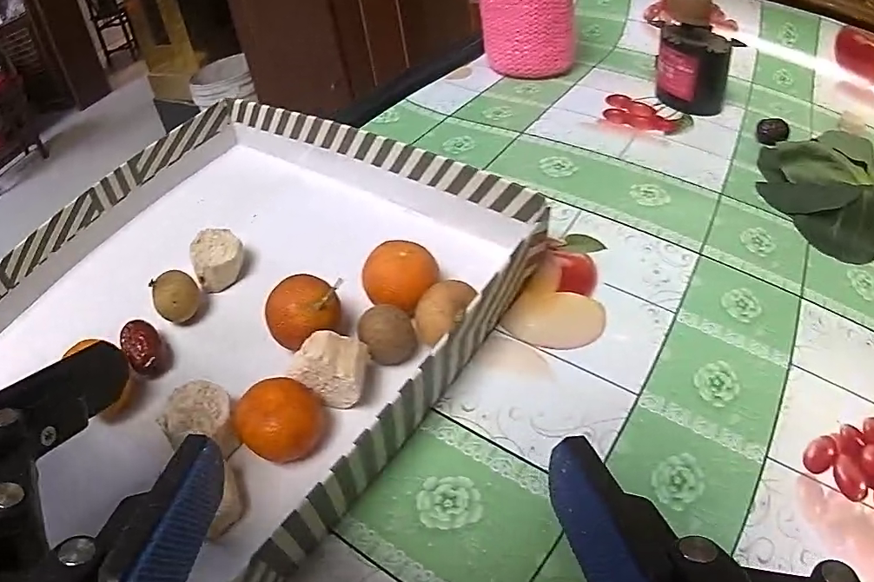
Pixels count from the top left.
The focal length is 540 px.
**Question:** Is the orange located at (x=280, y=418) more than 0.05 m in width? Yes or no?
**Answer:** no

**Question:** where is the orange located at (x=280, y=418) relative to the beige chunk located at (x=333, y=363) in camera left/right, up/down, forward/back terms?
**Answer:** 0.017 m left / 0.017 m down / 0.013 m back

